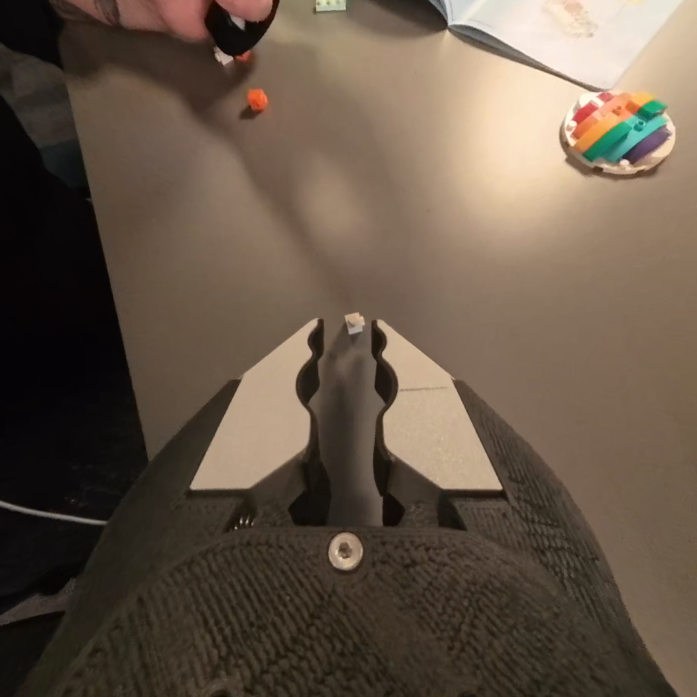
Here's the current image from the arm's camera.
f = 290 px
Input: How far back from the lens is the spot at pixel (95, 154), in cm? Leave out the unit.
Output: 21.3
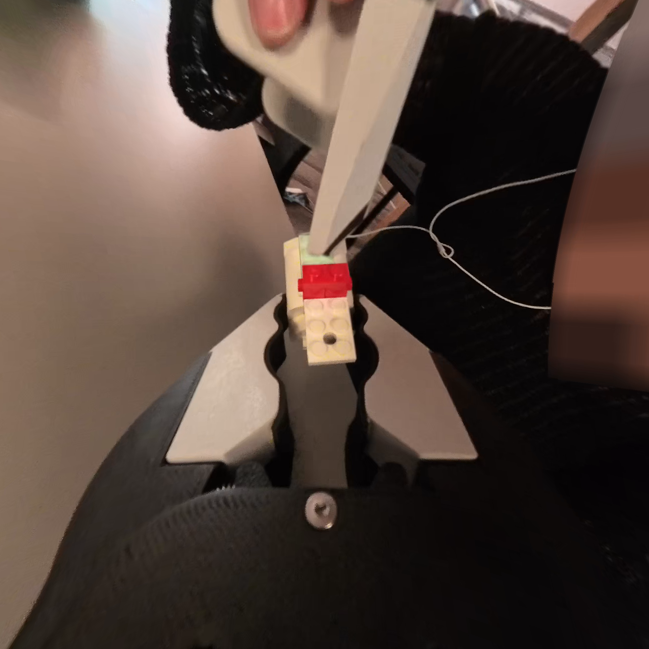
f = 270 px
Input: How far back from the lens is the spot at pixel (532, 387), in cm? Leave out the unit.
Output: 22.3
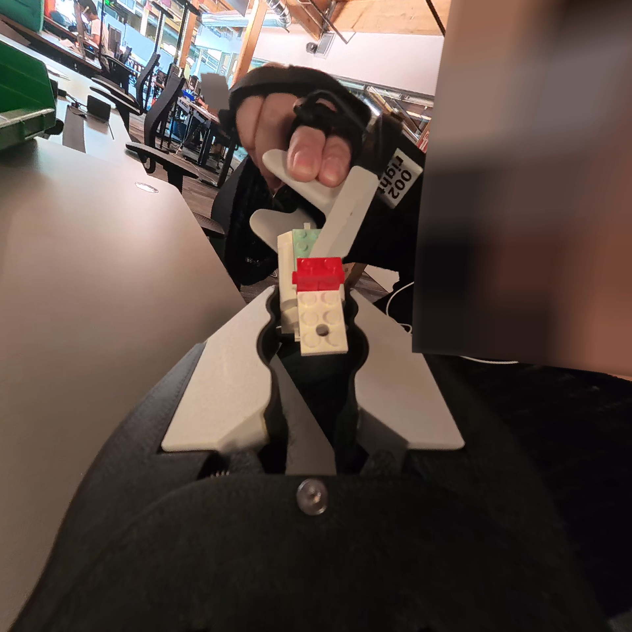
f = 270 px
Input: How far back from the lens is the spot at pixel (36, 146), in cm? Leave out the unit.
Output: 39.7
